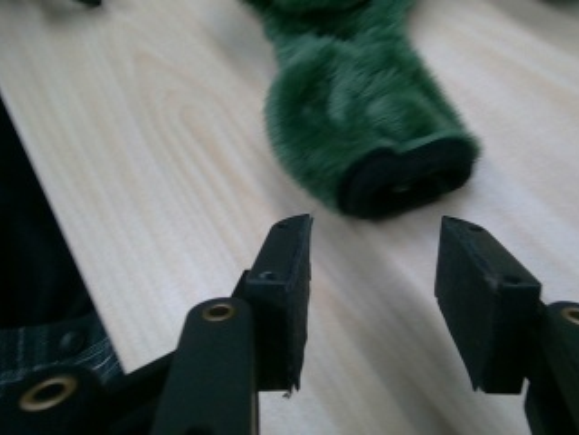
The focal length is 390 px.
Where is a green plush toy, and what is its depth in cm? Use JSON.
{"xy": [375, 145], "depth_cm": 12.4}
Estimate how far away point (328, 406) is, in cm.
11.8
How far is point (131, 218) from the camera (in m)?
0.161
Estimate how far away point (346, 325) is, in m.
0.127
